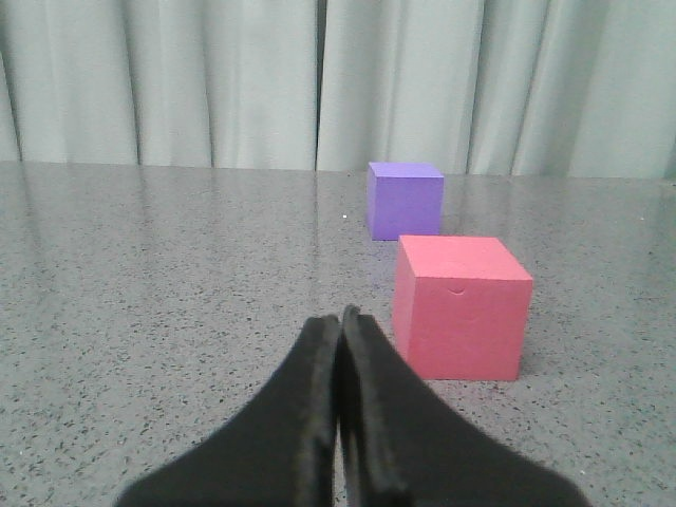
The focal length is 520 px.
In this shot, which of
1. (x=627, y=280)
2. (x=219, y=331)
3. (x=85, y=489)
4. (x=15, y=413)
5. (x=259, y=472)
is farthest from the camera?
(x=627, y=280)

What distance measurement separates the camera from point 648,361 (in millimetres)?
300

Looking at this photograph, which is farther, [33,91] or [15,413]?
[33,91]

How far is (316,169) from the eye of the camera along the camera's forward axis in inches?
28.60

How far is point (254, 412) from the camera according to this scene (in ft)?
0.252

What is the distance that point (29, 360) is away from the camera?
10.98 inches

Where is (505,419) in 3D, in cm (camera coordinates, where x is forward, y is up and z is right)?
(24.9, -9.0, 7.9)

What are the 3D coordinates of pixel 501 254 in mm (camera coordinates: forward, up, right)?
(287, -13, 90)

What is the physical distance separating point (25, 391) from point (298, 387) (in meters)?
0.231

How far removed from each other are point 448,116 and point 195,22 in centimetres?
34.6

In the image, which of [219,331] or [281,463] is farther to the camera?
[219,331]

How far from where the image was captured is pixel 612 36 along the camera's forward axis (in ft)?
2.250

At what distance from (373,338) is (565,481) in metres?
0.049

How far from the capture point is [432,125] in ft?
2.319

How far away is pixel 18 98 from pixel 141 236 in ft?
1.204

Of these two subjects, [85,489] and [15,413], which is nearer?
[85,489]

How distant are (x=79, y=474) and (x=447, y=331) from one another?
6.91 inches

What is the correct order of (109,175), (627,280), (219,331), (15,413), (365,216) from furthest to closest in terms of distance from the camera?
(109,175) > (365,216) > (627,280) > (219,331) > (15,413)

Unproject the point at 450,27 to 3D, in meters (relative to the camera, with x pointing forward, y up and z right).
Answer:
(0.659, 0.255, 0.141)

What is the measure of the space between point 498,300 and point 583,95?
1.851 feet

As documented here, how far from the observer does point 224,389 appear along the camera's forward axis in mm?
262

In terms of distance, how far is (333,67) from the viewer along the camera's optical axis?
672mm

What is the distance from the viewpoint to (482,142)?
0.726 metres
